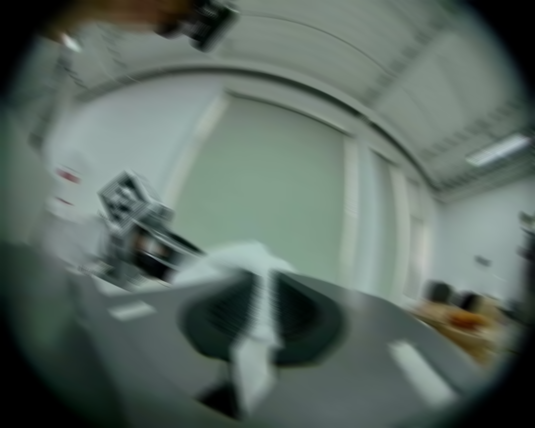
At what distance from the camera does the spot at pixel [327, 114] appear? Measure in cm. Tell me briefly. 115.1 cm or so.
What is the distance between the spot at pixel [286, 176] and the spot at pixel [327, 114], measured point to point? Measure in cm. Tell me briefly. Looks like 97.5 cm.
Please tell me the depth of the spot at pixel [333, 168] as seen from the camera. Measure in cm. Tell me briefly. 114.2 cm from the camera.
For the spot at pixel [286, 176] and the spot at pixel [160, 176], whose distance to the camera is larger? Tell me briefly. The spot at pixel [286, 176], it's more distant.
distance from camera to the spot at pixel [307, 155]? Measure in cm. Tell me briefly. I'd estimate 109.8 cm.
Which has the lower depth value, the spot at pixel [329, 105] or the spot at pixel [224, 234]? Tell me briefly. Should be the spot at pixel [224, 234].
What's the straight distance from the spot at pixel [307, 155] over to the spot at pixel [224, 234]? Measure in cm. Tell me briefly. approx 98.0 cm
